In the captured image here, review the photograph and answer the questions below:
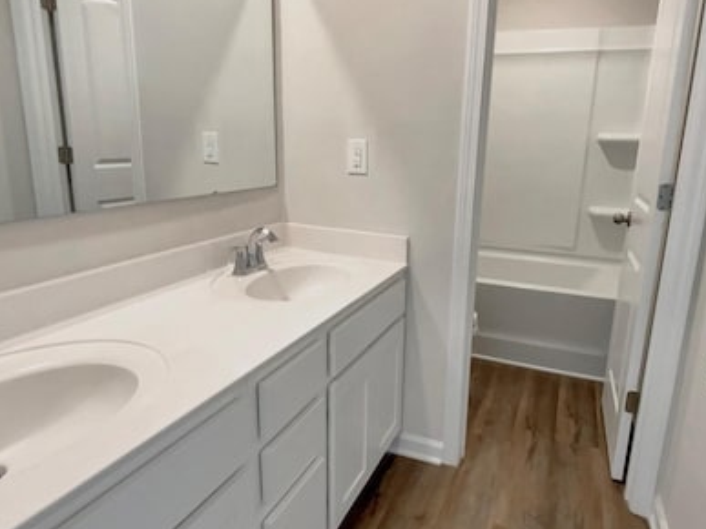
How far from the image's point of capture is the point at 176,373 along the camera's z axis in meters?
0.93

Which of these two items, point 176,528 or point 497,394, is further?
point 497,394

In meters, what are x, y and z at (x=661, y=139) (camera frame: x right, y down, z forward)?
(0.97, -0.39, 1.41)

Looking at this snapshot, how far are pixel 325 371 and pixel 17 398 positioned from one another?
0.63 m

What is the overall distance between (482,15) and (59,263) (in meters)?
1.34

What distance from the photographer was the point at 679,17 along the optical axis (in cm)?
134

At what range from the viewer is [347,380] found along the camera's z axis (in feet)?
4.53

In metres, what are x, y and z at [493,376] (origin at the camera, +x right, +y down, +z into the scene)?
(0.77, 0.61, 2.56)

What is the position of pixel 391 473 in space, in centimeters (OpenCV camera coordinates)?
(16, 80, 186)

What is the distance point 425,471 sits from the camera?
1858mm

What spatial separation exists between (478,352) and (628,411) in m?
1.16

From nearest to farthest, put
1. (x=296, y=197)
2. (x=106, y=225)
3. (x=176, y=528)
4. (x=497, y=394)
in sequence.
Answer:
(x=176, y=528)
(x=106, y=225)
(x=296, y=197)
(x=497, y=394)

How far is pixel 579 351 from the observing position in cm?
250

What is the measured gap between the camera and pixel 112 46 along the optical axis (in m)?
1.25

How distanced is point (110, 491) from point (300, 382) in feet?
1.59

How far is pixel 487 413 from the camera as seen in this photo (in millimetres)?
2225

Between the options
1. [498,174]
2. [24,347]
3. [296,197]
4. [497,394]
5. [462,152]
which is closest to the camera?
[24,347]

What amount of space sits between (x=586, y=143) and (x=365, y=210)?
1746 millimetres

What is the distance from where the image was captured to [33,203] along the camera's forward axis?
111 cm

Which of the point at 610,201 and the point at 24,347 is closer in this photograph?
the point at 24,347

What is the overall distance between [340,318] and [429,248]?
21.6 inches

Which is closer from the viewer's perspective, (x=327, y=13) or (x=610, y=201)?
(x=327, y=13)

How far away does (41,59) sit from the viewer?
109cm
